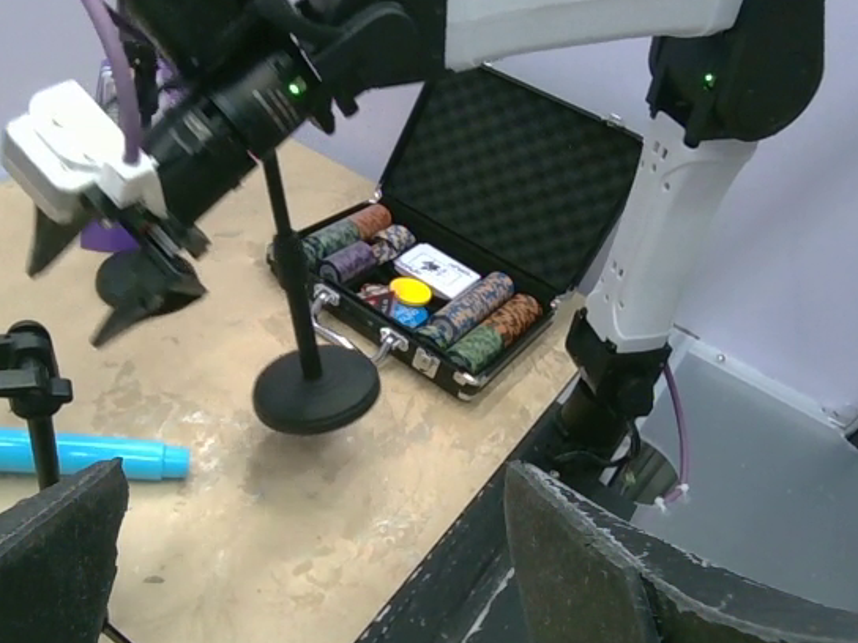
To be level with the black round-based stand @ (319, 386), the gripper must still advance 28cm.
